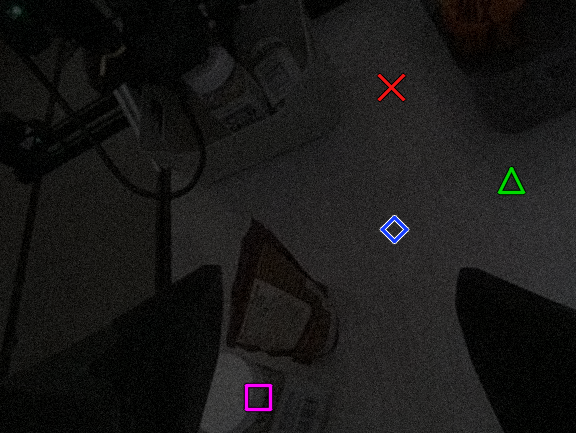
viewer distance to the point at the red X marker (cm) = 45
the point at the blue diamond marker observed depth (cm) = 38
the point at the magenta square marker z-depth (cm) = 27
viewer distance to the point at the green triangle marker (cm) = 35
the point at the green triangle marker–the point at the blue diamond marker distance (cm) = 10
